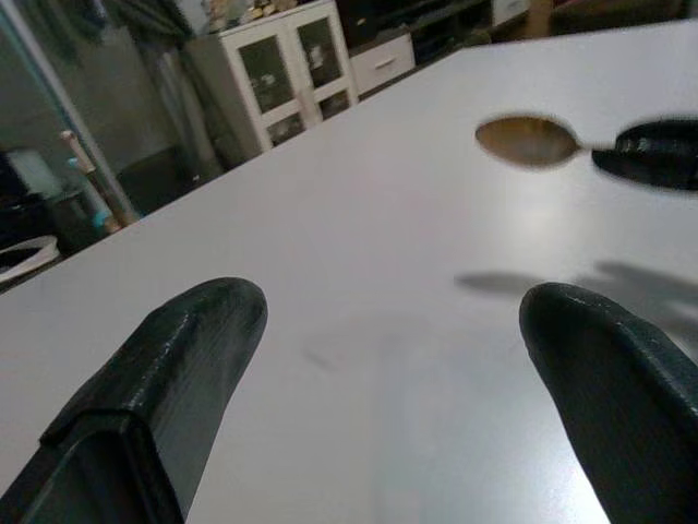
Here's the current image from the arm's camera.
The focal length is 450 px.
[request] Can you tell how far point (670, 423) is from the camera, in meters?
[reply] 0.062 meters.
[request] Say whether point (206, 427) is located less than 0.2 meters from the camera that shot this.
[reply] Yes.
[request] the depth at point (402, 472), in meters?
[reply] 0.204 meters.
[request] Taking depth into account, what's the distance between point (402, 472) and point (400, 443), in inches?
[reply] 0.6 inches.
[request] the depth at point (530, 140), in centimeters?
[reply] 27.9 centimeters.
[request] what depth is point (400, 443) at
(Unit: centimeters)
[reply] 21.7 centimeters.
